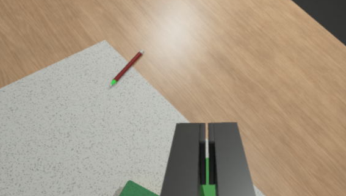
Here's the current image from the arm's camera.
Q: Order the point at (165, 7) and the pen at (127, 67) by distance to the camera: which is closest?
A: The pen at (127, 67)
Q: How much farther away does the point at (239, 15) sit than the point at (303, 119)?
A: Roughly 0.126 meters
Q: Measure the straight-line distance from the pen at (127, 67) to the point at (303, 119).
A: Roughly 0.356 meters
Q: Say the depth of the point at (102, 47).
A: Roughly 0.455 meters
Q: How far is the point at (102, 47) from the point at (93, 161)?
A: Roughly 0.203 meters
